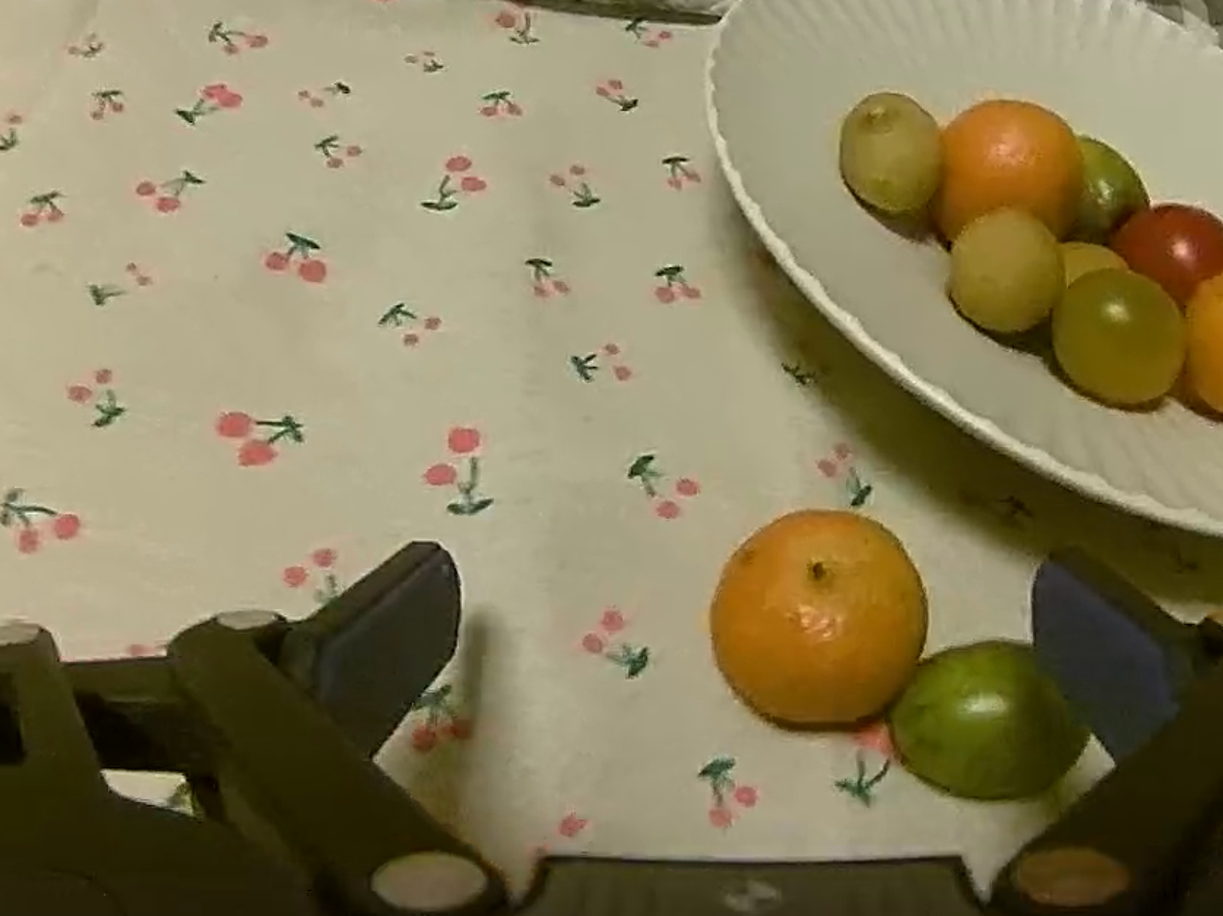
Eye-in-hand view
From the image, the width of the orange fruit at (816, 618) is estimated at 3.5 cm.
